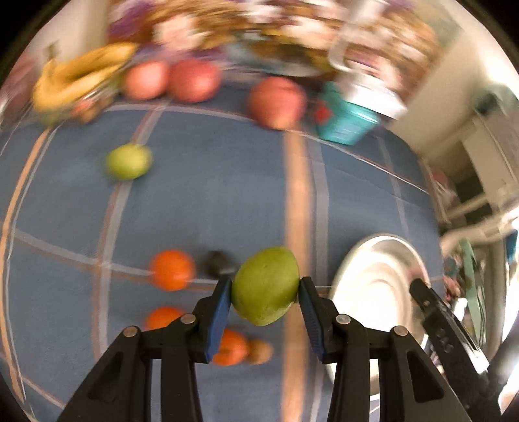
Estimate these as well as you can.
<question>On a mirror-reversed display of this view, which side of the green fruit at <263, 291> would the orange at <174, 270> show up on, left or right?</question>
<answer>Right</answer>
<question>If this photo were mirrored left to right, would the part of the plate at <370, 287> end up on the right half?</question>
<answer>No</answer>
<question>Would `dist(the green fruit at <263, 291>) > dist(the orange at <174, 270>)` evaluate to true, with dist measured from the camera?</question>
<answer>No</answer>
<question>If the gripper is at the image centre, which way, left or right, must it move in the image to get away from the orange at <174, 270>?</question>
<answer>Right</answer>
